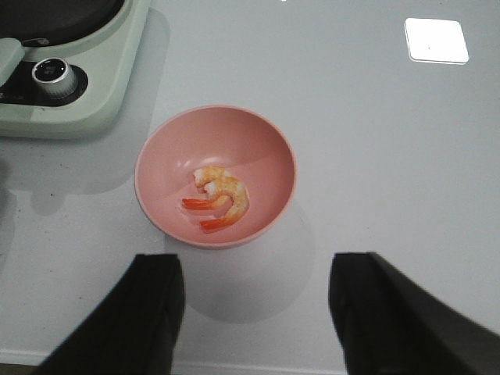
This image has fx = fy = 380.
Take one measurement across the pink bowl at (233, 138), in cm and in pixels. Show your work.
Physical span: about 13.3 cm
Edge pixels: (135, 176), (295, 176)
Apparent span = 295 - 135 = 160 px
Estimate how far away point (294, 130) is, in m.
0.413
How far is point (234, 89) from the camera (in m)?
0.439
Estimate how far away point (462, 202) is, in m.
0.378
